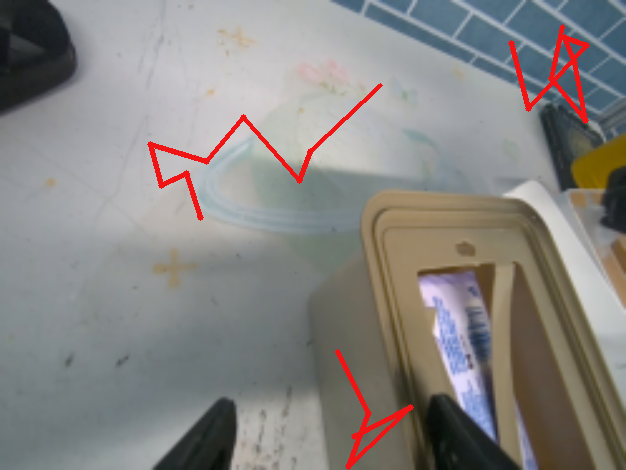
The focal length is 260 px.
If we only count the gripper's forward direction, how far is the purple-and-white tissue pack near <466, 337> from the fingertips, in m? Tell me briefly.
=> It's 0.031 metres.
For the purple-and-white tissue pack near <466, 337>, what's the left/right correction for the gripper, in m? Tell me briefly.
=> Around 0.063 metres to the right.
